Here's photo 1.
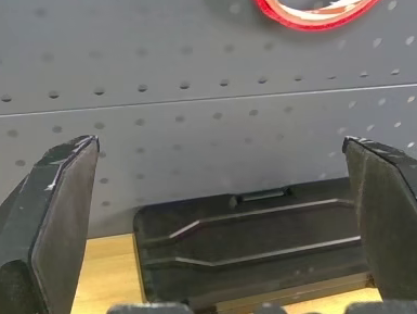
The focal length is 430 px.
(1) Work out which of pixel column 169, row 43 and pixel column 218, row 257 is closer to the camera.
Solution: The nearer one is pixel column 169, row 43.
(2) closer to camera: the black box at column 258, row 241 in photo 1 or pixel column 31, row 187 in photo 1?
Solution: Pixel column 31, row 187 in photo 1, it seems.
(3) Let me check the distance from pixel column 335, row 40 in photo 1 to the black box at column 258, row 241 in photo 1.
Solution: The distance is about 14.1 centimetres.
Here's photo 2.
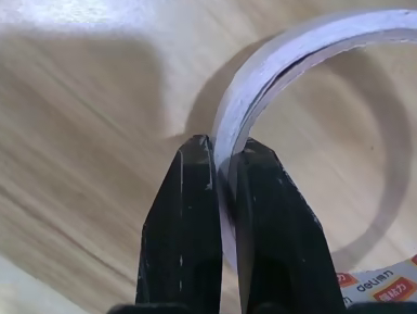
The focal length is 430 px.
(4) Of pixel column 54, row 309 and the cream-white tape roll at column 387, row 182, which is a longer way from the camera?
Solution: The cream-white tape roll at column 387, row 182 is further away.
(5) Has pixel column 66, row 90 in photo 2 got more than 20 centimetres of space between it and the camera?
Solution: no
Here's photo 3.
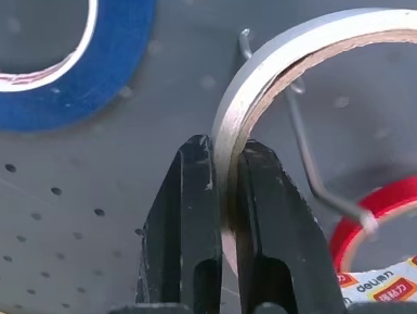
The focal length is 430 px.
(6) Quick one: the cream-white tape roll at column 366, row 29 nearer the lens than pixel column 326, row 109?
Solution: yes
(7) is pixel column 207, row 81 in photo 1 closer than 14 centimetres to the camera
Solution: no
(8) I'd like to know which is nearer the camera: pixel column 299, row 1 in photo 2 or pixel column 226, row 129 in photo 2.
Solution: That's pixel column 226, row 129 in photo 2.
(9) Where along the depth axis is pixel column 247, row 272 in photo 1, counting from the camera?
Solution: It's 28.6 centimetres away.
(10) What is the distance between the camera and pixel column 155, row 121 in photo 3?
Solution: Pixel column 155, row 121 in photo 3 sits about 18.7 centimetres away.
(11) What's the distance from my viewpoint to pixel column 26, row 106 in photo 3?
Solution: 17.1 centimetres from the camera.
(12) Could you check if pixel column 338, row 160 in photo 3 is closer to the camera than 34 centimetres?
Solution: yes
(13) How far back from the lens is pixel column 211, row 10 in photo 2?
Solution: Approximately 13.1 centimetres.
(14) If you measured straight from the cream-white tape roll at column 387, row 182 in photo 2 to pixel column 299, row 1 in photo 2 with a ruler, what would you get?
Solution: 7.4 centimetres
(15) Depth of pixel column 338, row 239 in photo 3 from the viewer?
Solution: About 21.7 centimetres from the camera.
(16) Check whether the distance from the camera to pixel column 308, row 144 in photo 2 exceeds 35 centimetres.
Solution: no
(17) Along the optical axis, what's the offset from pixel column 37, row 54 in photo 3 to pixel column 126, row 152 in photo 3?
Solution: Roughly 3.3 centimetres.
